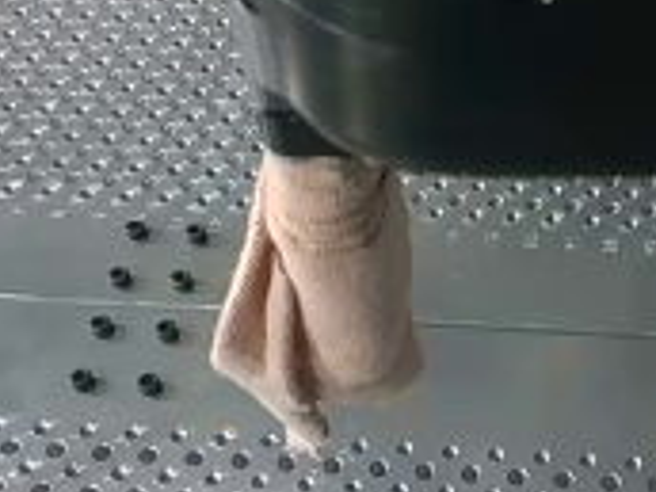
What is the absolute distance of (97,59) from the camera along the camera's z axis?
692 millimetres

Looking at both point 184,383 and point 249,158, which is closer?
point 184,383

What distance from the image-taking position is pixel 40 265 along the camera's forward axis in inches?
23.39

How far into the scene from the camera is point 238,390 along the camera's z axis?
20.97 inches

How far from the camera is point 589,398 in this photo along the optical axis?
0.508 metres

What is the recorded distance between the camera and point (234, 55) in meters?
0.686

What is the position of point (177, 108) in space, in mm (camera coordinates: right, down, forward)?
(-81, -75, 661)

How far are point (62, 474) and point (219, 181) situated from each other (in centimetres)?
17.8

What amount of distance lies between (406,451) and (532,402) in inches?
2.38

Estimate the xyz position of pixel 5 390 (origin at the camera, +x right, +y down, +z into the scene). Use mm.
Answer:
(-143, 65, 547)

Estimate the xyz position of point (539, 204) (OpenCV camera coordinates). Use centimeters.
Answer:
(10.8, -2.2, 58.7)

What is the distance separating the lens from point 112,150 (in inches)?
25.29

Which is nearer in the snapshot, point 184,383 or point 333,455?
point 333,455

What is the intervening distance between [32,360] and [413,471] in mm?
186

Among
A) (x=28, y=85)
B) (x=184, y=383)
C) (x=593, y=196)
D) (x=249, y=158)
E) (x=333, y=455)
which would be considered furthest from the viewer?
(x=28, y=85)

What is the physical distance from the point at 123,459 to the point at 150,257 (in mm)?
114

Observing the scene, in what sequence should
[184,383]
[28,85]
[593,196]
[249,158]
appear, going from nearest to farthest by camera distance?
[184,383], [593,196], [249,158], [28,85]

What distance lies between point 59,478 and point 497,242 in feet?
0.753

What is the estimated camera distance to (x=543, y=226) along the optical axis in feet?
1.892

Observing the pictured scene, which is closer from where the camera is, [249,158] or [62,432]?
[62,432]

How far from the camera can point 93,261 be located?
592 millimetres

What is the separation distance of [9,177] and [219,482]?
22.3 centimetres

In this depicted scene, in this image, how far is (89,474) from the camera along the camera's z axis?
0.512 m
